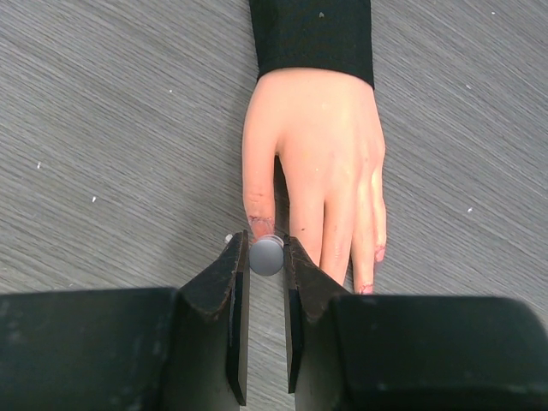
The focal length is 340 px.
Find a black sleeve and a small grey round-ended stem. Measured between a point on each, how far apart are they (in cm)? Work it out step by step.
Black sleeve: at (300, 33), depth ≈ 17.2 cm
Small grey round-ended stem: at (267, 252), depth ≈ 13.5 cm
Difference in the image plane ≈ 10.9 cm
Depth difference = 17.2 − 13.5 = 3.7 cm
Total distance = √(difference in the image plane² + depth difference²) = √(10.9² + 3.7²) = 11.5 cm
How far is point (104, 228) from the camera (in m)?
0.190
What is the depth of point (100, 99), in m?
0.193
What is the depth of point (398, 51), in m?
0.234
